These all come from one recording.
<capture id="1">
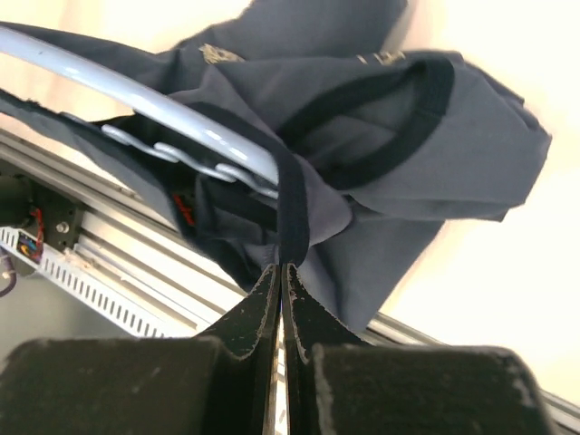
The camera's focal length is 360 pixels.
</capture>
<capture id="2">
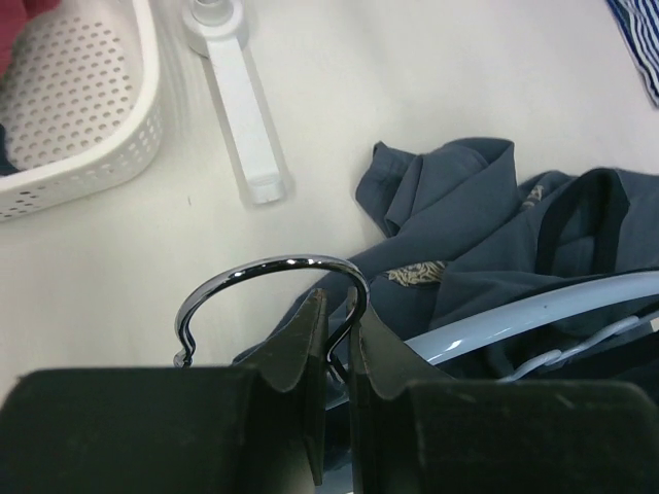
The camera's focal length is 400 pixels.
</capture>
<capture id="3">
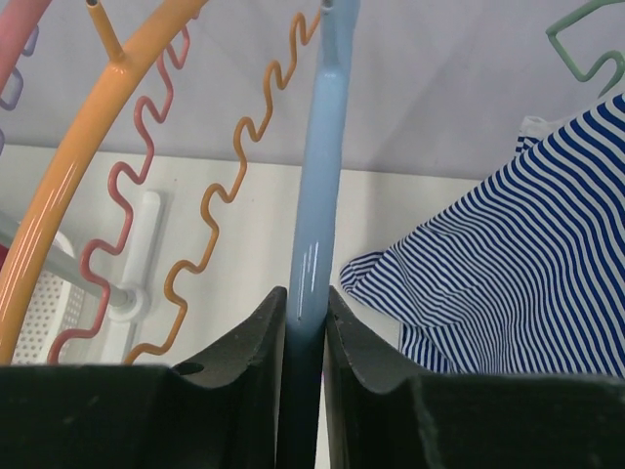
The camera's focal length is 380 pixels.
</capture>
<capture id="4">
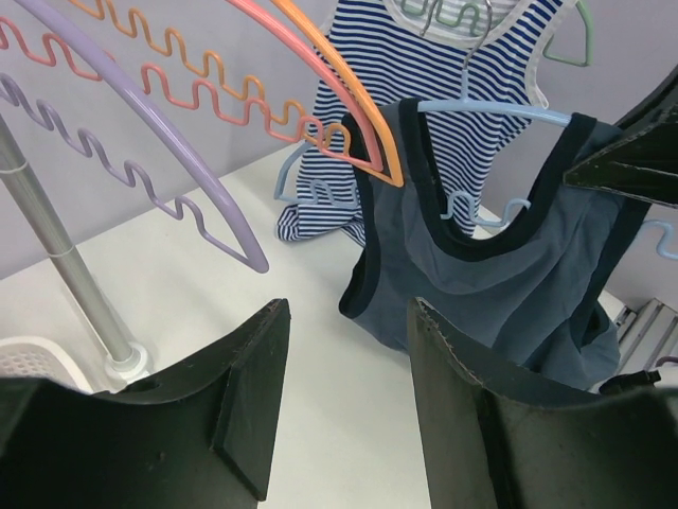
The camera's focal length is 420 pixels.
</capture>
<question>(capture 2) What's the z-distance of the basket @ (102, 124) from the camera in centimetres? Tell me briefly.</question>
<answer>Roughly 35.0 centimetres from the viewpoint.</answer>
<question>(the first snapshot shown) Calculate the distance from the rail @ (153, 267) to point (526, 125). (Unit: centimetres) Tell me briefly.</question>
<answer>Somewhere around 35.6 centimetres.</answer>
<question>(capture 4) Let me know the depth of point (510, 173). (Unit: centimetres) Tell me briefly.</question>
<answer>Its depth is about 80.5 centimetres.</answer>
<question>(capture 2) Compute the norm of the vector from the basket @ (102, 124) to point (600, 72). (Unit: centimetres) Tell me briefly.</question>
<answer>Around 47.8 centimetres, point to point.</answer>
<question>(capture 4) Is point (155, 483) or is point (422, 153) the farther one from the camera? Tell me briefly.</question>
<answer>Probably point (422, 153).</answer>
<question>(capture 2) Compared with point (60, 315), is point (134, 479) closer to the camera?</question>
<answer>yes</answer>
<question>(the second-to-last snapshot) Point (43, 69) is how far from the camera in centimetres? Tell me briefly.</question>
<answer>Point (43, 69) sits about 52.1 centimetres away.</answer>
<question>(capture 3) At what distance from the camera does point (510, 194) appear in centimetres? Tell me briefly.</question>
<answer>Estimated at 33.1 centimetres.</answer>
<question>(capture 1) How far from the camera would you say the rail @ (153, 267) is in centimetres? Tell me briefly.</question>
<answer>The depth is 38.8 centimetres.</answer>
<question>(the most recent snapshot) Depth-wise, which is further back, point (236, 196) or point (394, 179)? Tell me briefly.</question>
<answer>Point (236, 196) is deeper.</answer>
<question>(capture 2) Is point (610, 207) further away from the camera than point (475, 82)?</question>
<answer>no</answer>
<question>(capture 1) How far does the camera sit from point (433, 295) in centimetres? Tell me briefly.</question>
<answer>About 28.0 centimetres.</answer>
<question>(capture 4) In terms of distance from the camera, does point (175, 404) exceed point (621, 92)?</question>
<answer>no</answer>
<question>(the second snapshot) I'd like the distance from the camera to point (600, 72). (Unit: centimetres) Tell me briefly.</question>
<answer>That's 39.8 centimetres.</answer>
